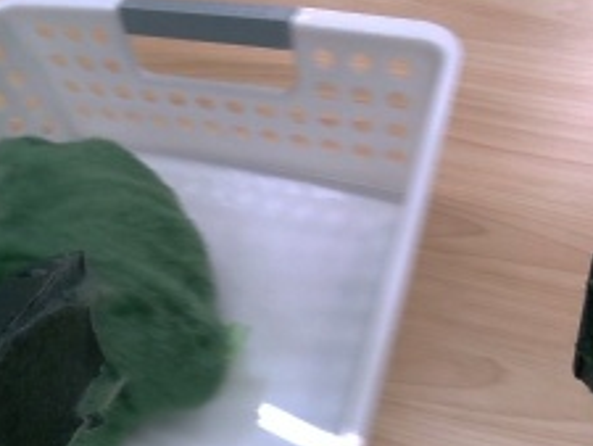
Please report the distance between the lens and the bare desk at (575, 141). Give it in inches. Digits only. 11
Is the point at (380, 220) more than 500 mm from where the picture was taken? no
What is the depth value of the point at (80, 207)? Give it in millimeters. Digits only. 195
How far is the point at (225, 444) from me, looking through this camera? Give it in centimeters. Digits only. 21
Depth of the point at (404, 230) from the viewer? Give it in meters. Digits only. 0.16
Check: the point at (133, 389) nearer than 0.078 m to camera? no
